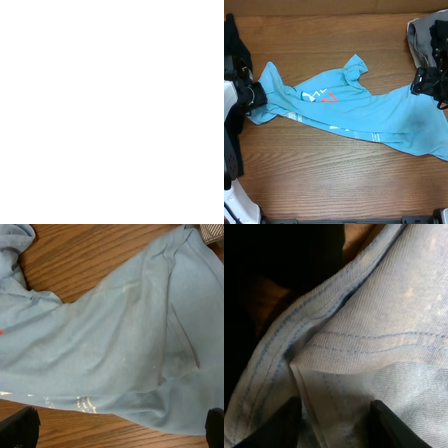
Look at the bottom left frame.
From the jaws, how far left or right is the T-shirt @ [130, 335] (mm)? Best guess: 11 mm to the right.
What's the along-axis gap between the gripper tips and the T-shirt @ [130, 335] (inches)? Around 7.8 in to go.
